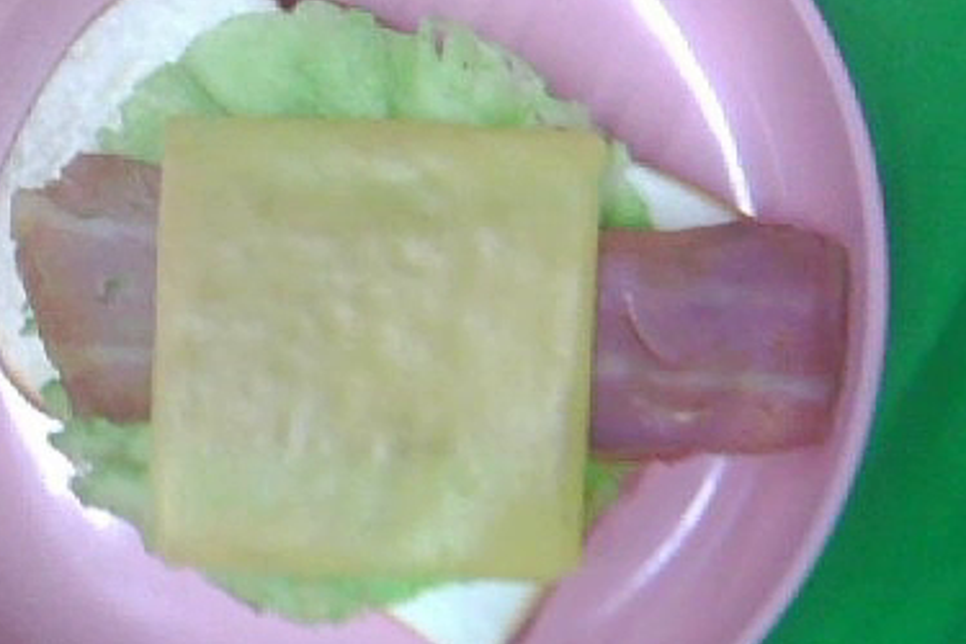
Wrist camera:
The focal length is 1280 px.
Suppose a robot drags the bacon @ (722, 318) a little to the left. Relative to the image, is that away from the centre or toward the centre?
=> toward the centre
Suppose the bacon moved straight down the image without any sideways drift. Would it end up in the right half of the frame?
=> yes
